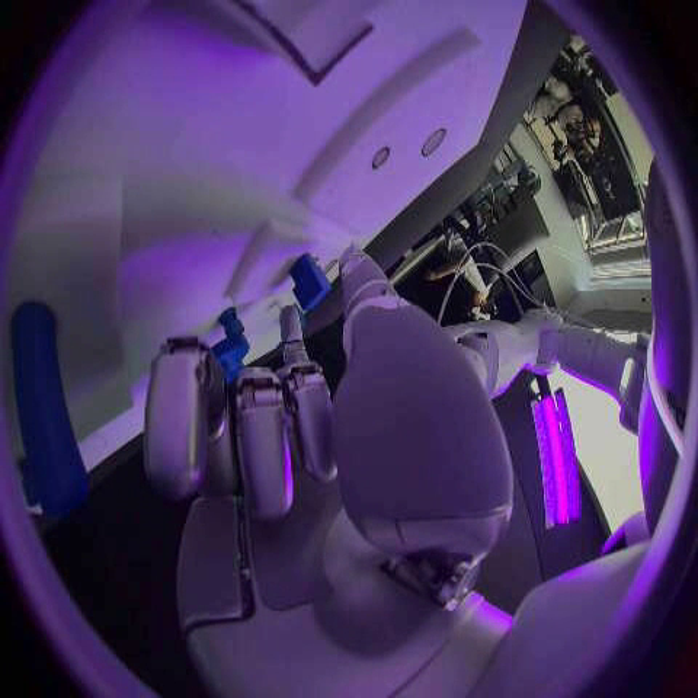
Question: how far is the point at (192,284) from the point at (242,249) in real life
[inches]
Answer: 1.1 in

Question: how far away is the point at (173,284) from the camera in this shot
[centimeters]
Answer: 6.6 cm

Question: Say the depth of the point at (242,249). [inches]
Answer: 3.4 in

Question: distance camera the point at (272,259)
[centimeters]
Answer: 10.3 cm

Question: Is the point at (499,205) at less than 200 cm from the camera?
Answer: yes

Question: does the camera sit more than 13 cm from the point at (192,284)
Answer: no

